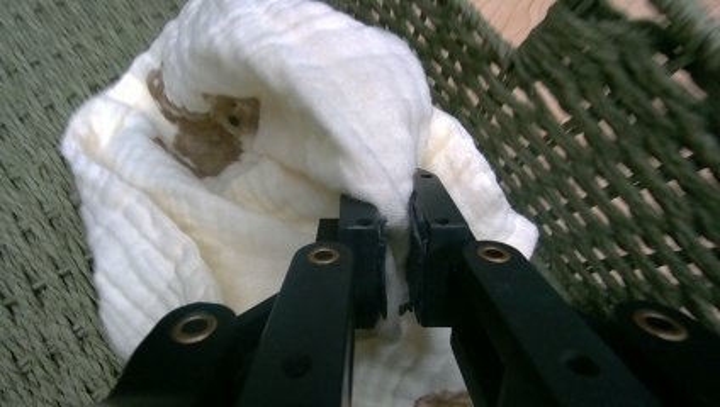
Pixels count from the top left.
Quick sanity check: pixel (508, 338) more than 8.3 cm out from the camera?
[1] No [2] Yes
1
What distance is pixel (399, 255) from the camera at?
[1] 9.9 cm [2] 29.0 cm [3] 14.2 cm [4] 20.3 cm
1
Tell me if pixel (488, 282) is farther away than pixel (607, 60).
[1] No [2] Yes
1
